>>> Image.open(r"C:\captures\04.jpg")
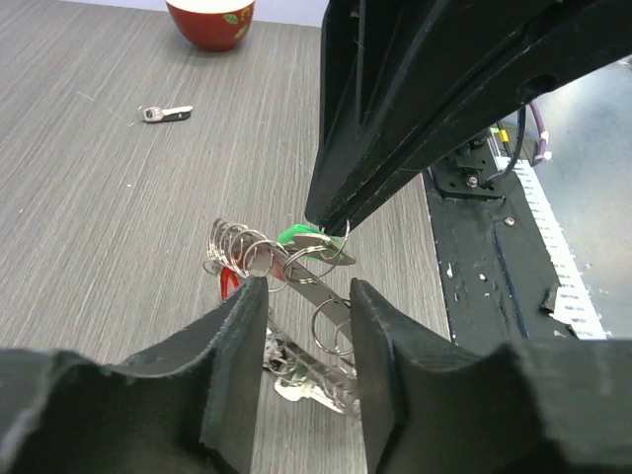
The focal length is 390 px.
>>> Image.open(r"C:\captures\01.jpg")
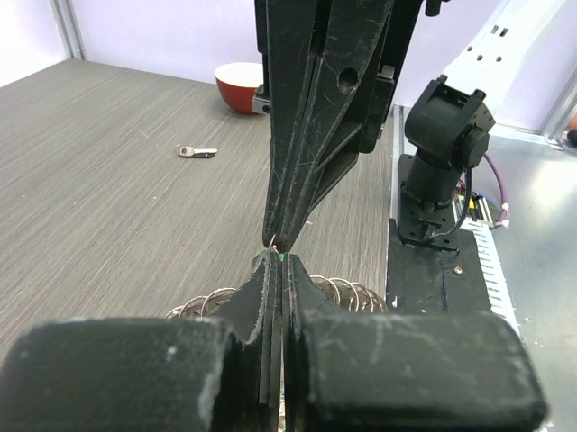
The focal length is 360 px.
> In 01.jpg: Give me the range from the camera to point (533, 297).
Approximately 36.8 cm.
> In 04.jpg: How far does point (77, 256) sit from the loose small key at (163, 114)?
Approximately 19.2 cm.
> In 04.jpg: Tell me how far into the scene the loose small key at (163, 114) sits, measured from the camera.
Approximately 42.8 cm.
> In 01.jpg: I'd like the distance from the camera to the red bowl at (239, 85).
Approximately 56.5 cm.
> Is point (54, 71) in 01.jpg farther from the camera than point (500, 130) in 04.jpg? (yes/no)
Yes.
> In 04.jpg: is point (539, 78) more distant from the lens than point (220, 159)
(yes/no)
No.
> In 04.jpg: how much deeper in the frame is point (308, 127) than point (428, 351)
Approximately 36.2 cm.
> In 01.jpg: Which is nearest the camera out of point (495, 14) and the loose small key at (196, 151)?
Point (495, 14).
